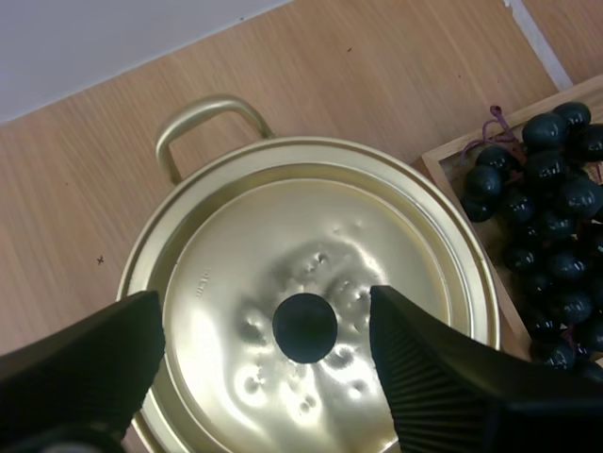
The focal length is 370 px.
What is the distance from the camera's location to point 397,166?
168 millimetres

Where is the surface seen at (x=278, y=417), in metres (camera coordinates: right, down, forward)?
(-0.013, 0.082, 0.155)

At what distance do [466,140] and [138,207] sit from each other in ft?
0.718

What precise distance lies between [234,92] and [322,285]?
0.550ft

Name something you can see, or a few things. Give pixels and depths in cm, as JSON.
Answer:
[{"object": "lid", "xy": [273, 237], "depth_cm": 16.6}]

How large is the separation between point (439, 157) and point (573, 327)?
0.123 m

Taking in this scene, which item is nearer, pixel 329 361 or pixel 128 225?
pixel 329 361

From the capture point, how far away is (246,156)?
166 mm

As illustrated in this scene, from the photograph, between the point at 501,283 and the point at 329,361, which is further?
the point at 501,283

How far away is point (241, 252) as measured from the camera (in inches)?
6.45

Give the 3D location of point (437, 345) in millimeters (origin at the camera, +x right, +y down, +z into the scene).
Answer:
(27, 25, 75)

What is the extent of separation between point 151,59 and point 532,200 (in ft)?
0.870

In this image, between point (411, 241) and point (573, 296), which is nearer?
point (411, 241)

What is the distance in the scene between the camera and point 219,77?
0.859 ft

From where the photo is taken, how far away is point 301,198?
0.171 metres

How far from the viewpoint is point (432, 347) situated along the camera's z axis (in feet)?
0.243

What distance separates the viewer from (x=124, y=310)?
97 millimetres

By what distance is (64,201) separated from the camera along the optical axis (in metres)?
0.244
